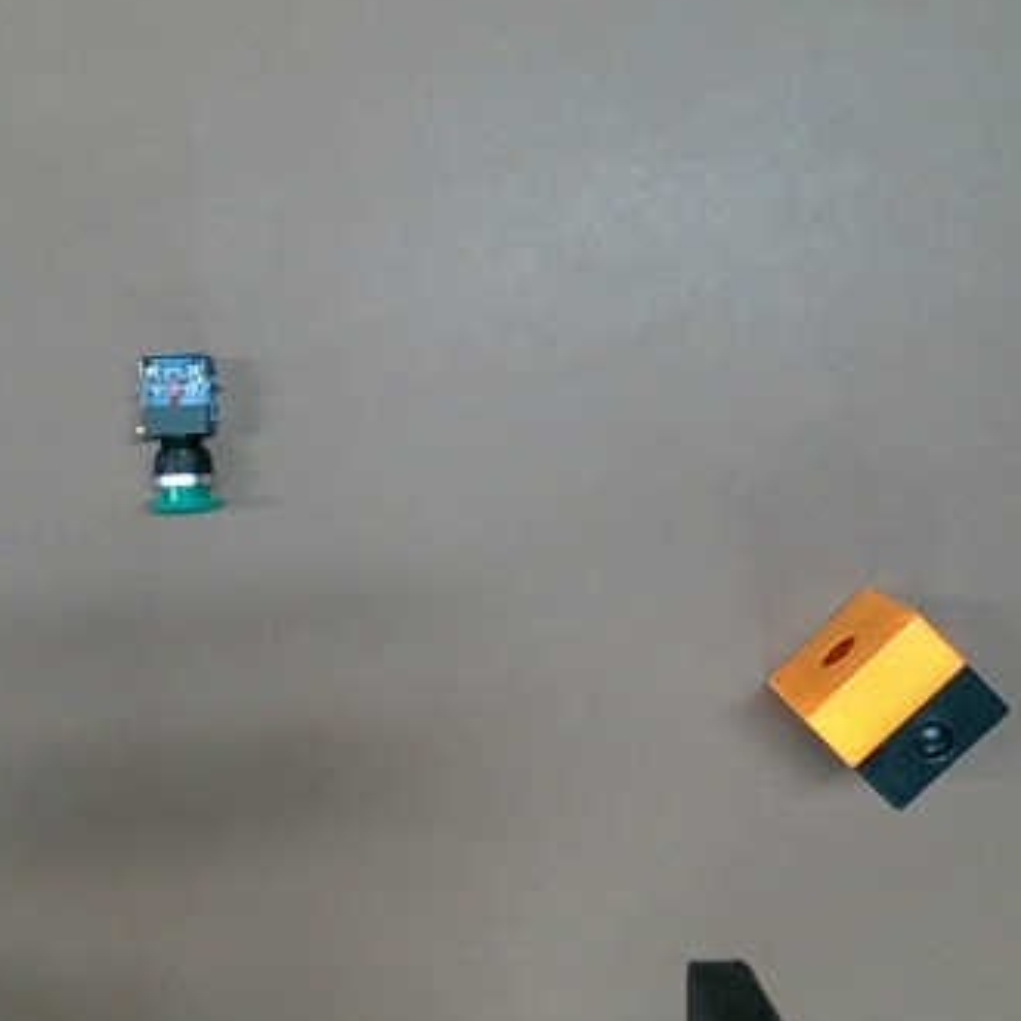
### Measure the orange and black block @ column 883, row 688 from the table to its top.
7.6 centimetres

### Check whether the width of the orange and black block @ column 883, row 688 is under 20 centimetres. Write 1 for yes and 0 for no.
1

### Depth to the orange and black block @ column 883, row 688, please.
55.2 centimetres

